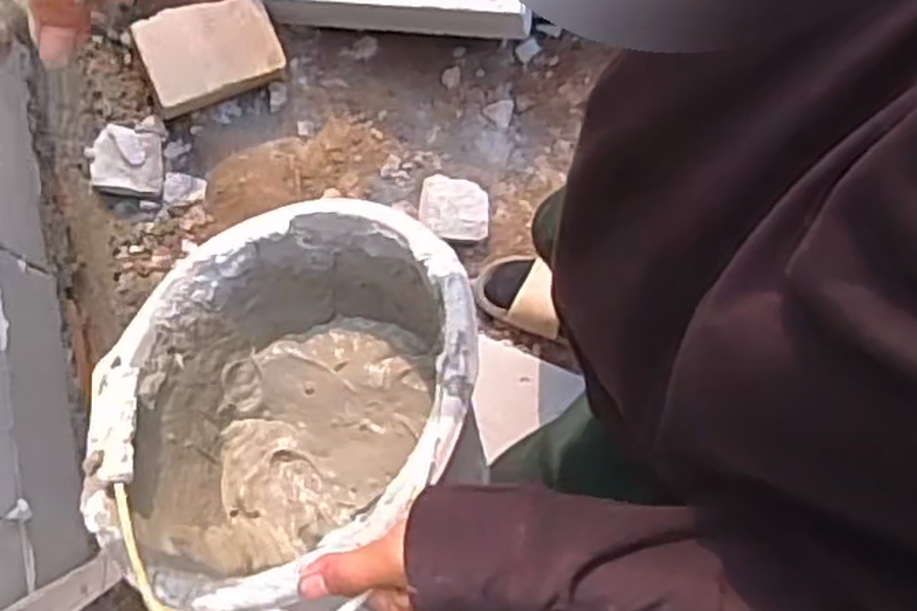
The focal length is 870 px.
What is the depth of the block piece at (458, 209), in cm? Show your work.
Edges: (417, 209), (490, 209)
Actual span ≈ 11.2 cm
Span in pixels = 490 − 417 = 73 px
Distance from the camera = focal length × actual span / span in pixels = 870 × 11.2 / 73 = 133.5 cm
